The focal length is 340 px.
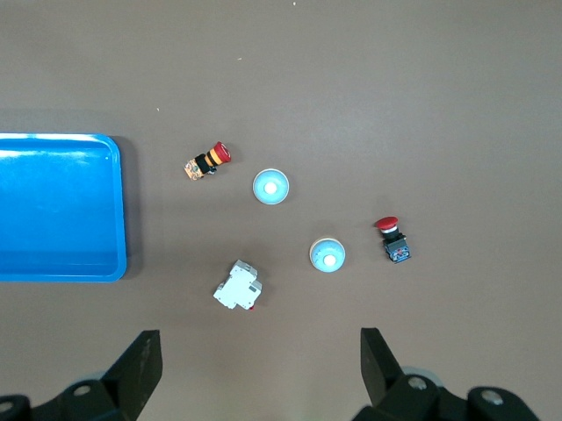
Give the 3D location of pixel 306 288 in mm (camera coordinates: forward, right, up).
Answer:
(644, 43, -144)

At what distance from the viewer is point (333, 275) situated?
2.096 ft

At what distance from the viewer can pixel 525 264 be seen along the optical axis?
24.75 inches

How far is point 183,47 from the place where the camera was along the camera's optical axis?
1.890 feet

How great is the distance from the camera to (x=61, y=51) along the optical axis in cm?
57.9

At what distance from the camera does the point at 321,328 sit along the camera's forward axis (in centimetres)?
65.6

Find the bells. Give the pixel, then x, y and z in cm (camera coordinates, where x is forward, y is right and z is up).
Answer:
(270, 188), at (57.5, -2.0, 4.0)

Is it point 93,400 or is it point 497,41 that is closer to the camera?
point 93,400

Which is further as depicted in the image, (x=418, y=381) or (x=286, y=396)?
(x=286, y=396)

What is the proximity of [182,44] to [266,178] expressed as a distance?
0.888ft

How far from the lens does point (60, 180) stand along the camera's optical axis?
0.61m

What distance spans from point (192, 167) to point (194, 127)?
76 millimetres

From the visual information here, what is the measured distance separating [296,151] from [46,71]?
0.46m

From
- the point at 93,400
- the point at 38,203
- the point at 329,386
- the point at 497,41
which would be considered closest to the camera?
the point at 93,400

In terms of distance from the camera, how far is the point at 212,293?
64.7cm

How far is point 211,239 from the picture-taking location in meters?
0.63

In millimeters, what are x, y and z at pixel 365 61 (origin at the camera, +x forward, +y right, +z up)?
(576, 141, 256)

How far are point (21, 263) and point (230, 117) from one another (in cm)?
48.1
